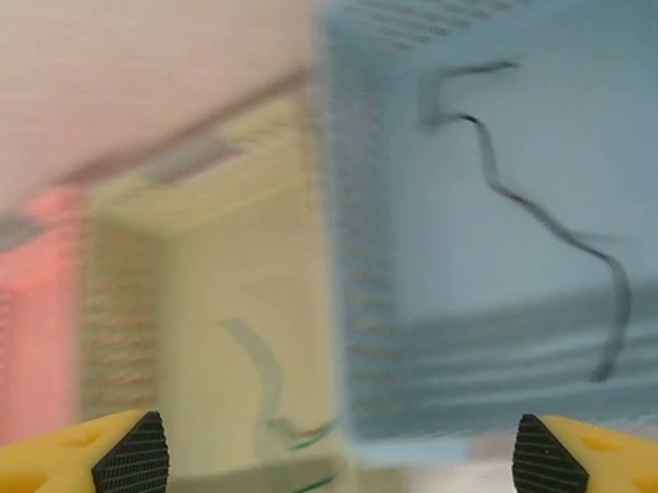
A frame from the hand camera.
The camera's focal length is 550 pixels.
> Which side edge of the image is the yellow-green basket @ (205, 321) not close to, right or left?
right
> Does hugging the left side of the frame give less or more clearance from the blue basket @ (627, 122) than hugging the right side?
more
